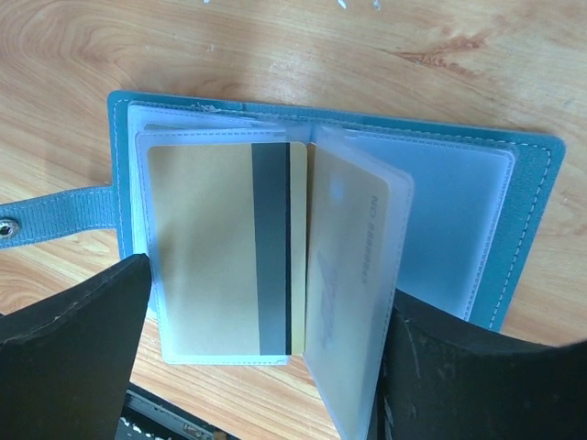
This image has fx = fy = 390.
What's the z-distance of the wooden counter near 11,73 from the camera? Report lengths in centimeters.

Around 17.1 cm.

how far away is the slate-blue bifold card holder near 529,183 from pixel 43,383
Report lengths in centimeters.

Around 14.0 cm.

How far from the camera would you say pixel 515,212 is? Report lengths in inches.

Around 5.2 in.

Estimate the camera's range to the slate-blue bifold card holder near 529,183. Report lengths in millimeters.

Around 128 mm.

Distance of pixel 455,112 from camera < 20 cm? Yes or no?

Yes.

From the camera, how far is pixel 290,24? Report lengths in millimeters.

Around 133 mm.

